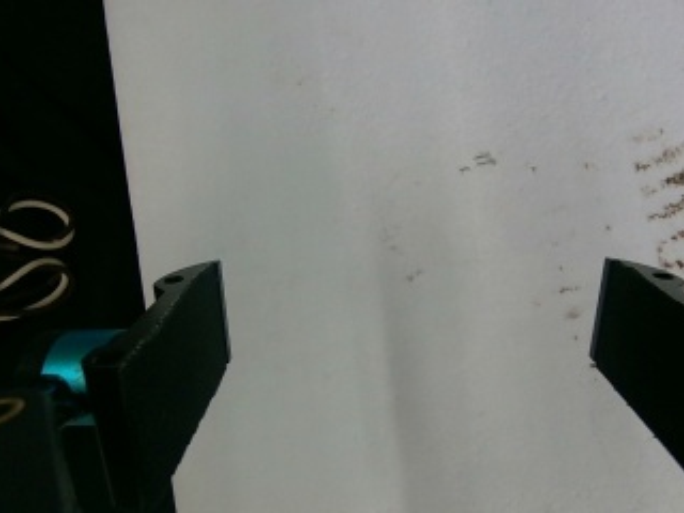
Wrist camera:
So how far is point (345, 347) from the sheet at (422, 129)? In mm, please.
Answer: 102 millimetres
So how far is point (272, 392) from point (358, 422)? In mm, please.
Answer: 40 millimetres
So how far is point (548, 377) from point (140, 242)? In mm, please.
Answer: 191 millimetres
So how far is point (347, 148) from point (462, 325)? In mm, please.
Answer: 93 millimetres
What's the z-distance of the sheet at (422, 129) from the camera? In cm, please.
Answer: It's roughly 20.6 centimetres from the lens.
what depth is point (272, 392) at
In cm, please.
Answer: Roughly 20.5 centimetres from the viewpoint.
